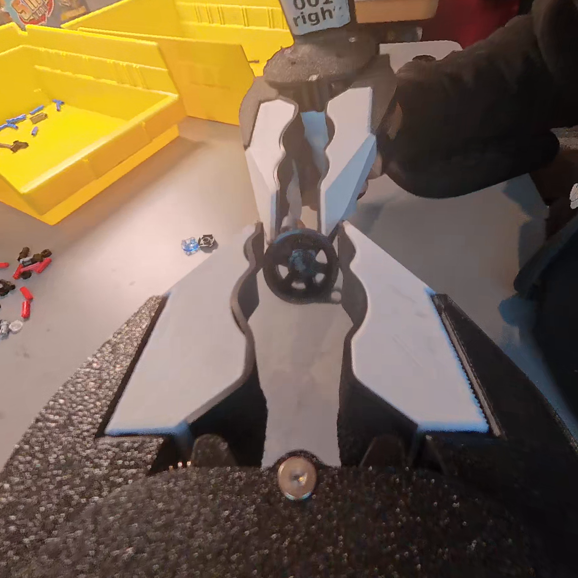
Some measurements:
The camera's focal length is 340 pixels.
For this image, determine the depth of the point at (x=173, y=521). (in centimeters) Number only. 5.1
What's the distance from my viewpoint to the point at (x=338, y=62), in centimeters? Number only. 19.5
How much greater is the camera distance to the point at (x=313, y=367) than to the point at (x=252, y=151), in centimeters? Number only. 5.3
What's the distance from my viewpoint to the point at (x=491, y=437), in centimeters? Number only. 6.2
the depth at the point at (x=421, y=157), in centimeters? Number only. 31.0
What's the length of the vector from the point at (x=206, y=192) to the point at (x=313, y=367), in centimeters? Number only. 22.6
